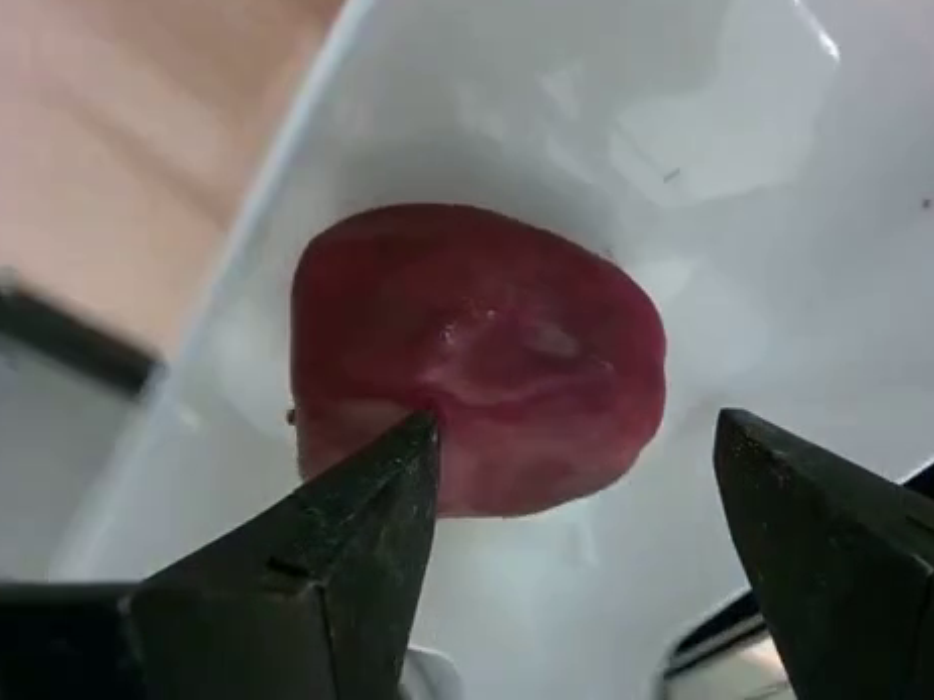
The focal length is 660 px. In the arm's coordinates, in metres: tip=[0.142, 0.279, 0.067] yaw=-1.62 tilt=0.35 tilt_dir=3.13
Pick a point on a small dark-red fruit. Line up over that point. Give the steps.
Small dark-red fruit: at (477, 358)
Spot straight below the gripper: (583, 358)
Offset right in the image ≈ -0.019 m
Offset up in the image ≈ 0.005 m
Image right, in the arm's axes = (cos(yaw), sin(yaw)) = (cos(-1.62), sin(-1.62)) = (-0.049, -0.999)
Image up, in the arm's axes = (-sin(yaw), cos(yaw)) = (0.999, -0.049)
Move = offset right * image right + offset up * image up = -0.019 * (-0.049, -0.999) + 0.005 * (0.999, -0.049) = (0.006, 0.019) m
Goal = tip + move = (0.142, 0.279) + (0.006, 0.019) = (0.148, 0.298) m
Length of the move = sqrt(0.006^2 + 0.019^2) = 0.01992 m
Lined up to begin with (within 0.02 m)? 0.01992 < 0.02, so yes
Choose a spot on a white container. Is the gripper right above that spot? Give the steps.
White container: at (555, 138)
Spot straight below the gripper: (583, 358)
Offset right in the image ≈ -0.004 m
Offset up in the image ≈ 0.022 m
Image right, in the arm's axes = (cos(yaw), sin(yaw)) = (cos(-1.62), sin(-1.62)) = (-0.049, -0.999)
Image up, in the arm's axes = (-sin(yaw), cos(yaw)) = (0.999, -0.049)
Move = offset right * image right + offset up * image up = -0.004 * (-0.049, -0.999) + 0.022 * (0.999, -0.049) = (0.022, 0.003) m
Goal = tip + move = (0.142, 0.279) + (0.022, 0.003) = (0.164, 0.282) m
Length of the move = sqrt(0.022^2 + 0.003^2) = 0.022 m
Lined up (within 0.02 m)? 0.022 >= 0.02, so no
